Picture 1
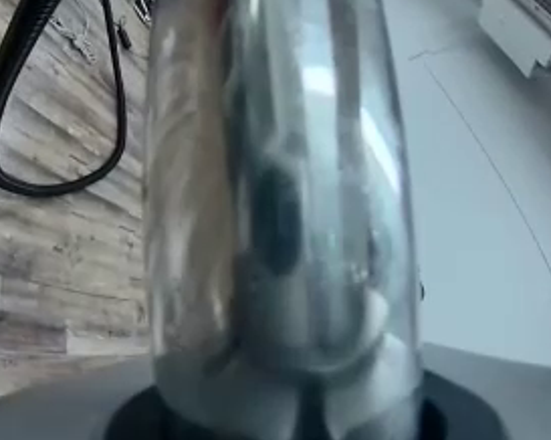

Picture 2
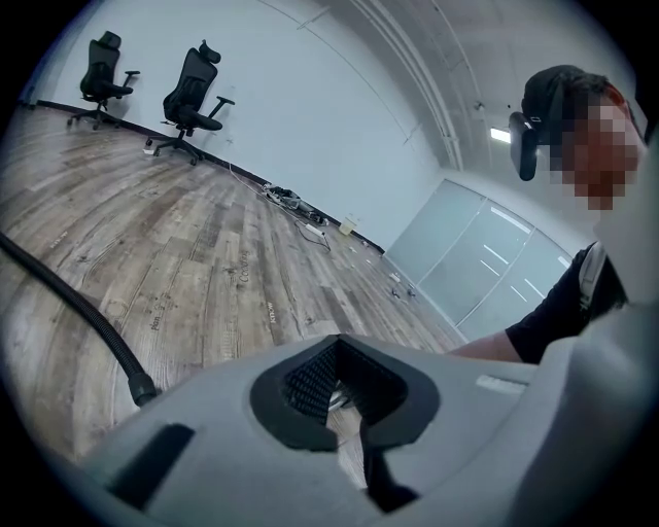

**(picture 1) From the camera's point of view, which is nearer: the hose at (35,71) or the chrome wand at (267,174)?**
Closer: the chrome wand

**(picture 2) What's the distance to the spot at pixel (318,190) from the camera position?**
About 2.30m from the camera.

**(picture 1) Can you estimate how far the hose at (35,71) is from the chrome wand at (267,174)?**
Roughly 1.36m in a straight line.

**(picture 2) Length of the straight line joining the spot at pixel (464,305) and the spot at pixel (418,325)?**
Roughly 1.72m in a straight line.

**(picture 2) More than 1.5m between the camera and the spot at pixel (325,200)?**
Yes

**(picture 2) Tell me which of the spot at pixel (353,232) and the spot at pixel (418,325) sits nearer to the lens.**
the spot at pixel (418,325)

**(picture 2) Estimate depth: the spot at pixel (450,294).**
Maybe 2.34m.

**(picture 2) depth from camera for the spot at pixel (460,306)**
Around 2.17m.

